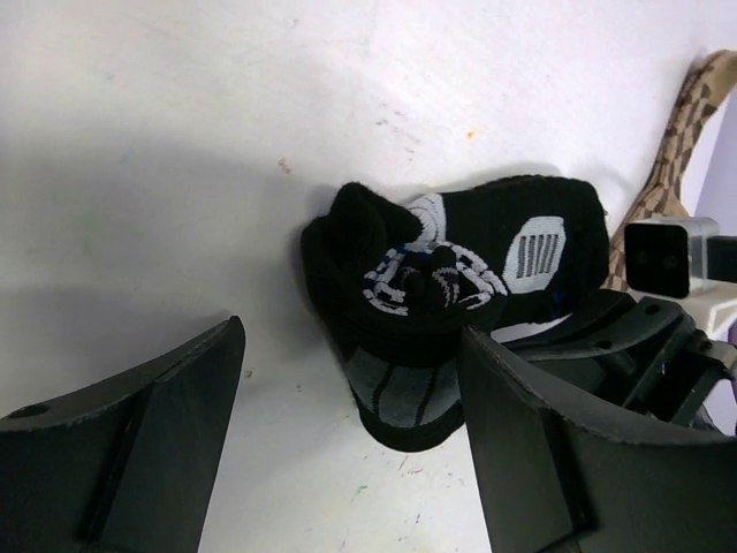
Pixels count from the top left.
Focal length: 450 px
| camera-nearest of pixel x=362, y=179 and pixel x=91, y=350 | pixel x=91, y=350 |
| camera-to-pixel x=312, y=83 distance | 15.5 cm |
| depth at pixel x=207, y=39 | 12.9 cm |
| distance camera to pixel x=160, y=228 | 13.2 cm |
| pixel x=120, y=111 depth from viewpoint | 11.8 cm |
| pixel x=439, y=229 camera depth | 20.4 cm |
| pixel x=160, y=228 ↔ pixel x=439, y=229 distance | 11.8 cm |
